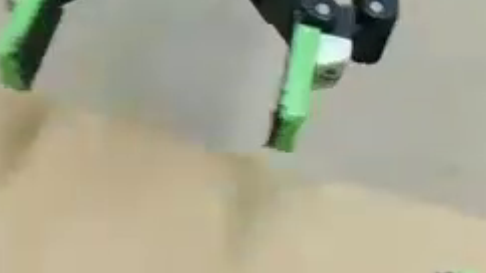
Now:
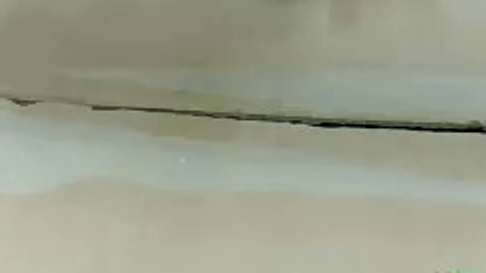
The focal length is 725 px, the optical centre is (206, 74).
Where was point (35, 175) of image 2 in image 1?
out of view
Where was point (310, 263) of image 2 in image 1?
out of view
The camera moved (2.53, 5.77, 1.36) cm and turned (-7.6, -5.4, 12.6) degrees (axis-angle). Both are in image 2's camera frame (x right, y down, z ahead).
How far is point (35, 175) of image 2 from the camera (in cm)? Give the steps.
Same point in image 1: out of view, so can't triangulate
Depth ≈ 17.4 cm
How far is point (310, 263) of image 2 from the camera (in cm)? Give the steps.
Same point in image 1: out of view, so can't triangulate
Depth ≈ 15.7 cm
